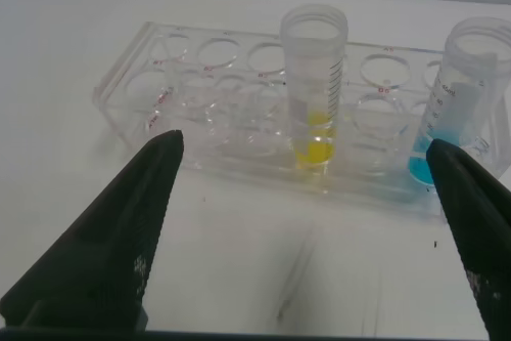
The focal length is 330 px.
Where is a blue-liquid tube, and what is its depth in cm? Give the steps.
Pixel: (489, 43)
Edges: (435, 82), (488, 116)
Size in pixels = sqrt((488 - 435)^2 + (116 - 82)^2) = 63 px
Real size ≈ 2.9 cm
Depth = focal length * real size / size in pixels = 330 * 2.9 / 63 = 15.2 cm
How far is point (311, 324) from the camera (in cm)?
19.4
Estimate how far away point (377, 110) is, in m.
0.207
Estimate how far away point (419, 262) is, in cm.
20.8
